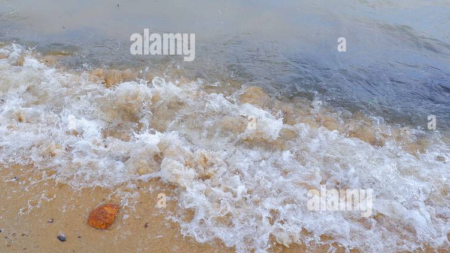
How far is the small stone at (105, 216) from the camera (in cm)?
364.6
